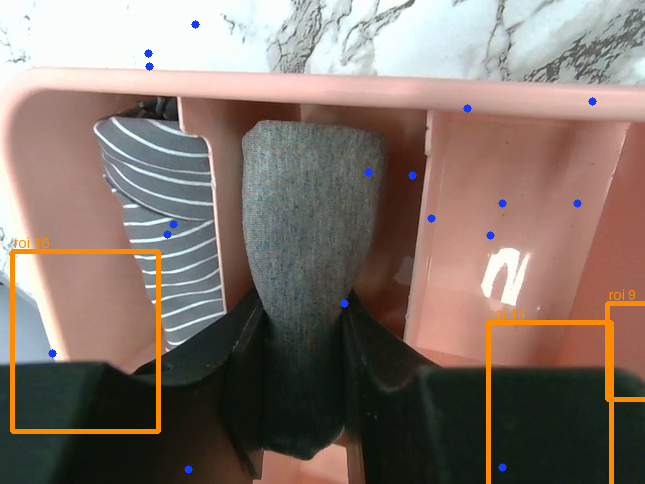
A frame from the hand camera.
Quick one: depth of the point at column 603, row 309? 13.1 cm
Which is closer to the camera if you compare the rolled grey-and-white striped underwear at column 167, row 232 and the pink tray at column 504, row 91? the pink tray
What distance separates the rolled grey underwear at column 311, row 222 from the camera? 10.8 cm
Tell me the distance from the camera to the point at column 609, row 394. 3.3 cm
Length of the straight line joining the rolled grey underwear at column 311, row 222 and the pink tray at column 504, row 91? 5.7 cm
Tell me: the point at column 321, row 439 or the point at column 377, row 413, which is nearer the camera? the point at column 377, row 413
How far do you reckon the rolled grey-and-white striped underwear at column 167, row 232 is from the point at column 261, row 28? 9.2 cm
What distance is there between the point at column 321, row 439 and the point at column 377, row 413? 6.7 cm
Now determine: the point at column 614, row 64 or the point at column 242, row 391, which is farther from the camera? the point at column 614, row 64
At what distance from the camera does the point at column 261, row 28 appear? 15.8 cm
